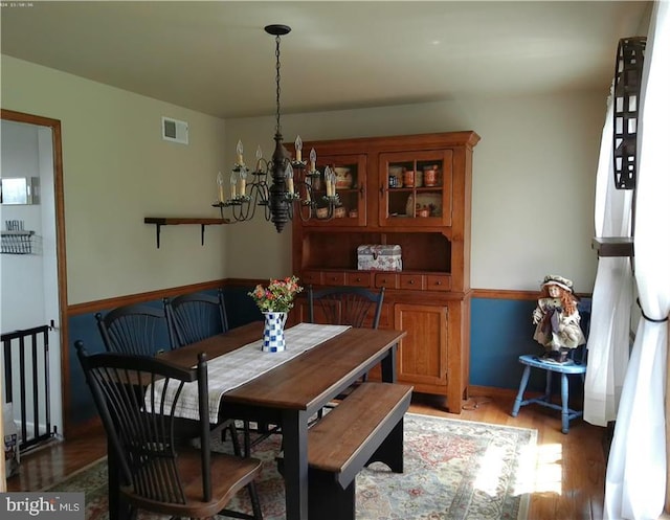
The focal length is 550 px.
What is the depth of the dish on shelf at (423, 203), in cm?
414.1
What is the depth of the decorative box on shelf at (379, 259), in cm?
437.9
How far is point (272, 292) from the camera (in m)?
2.717
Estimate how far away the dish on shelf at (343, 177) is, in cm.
435.2
